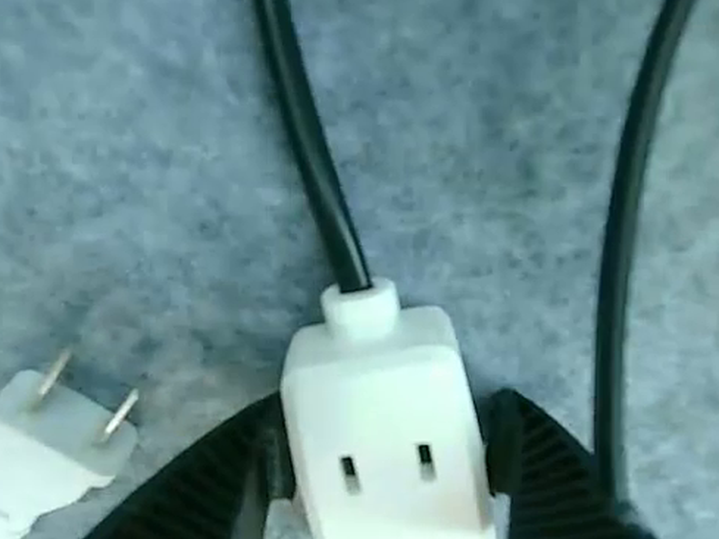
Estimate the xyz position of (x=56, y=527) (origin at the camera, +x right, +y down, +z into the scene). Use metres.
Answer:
(-0.064, 0.055, 0.141)

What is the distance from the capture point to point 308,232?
11.3cm

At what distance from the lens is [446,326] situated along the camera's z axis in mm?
111

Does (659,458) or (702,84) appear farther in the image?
(659,458)

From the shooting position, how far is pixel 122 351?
0.123 metres

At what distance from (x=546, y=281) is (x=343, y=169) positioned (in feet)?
0.133

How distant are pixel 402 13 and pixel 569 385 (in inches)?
2.87

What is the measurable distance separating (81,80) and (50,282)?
0.037m

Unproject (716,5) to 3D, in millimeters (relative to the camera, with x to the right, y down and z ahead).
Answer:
(52, -38, 97)

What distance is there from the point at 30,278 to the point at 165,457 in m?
0.044

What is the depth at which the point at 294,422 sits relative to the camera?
10.4 cm

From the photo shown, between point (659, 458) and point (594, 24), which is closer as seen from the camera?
point (594, 24)

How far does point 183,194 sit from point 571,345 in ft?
0.242

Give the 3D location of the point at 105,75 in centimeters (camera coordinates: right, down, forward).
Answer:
(-3.9, -3.0, 10.3)

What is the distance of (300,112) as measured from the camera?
100 mm

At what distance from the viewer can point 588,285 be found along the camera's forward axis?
116 millimetres

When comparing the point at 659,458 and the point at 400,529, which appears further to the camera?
the point at 659,458

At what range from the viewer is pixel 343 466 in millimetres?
106

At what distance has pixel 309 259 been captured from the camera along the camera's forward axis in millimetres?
115

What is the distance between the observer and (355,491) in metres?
0.106

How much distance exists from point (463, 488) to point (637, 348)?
42mm
